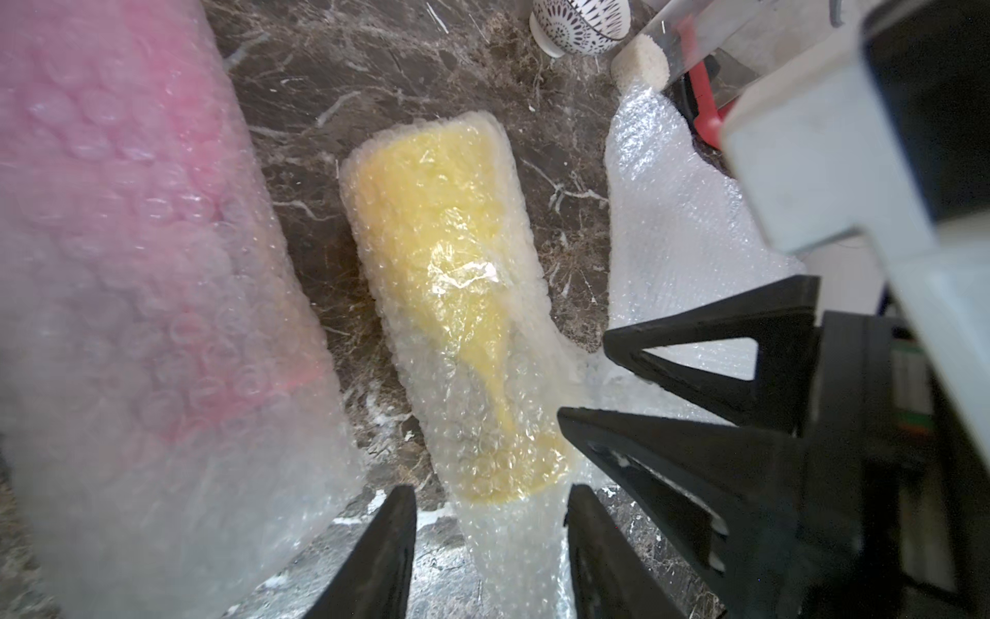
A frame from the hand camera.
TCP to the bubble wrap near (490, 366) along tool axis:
8 cm.
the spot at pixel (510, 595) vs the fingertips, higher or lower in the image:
Lower.
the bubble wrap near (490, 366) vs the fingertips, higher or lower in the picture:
Higher.
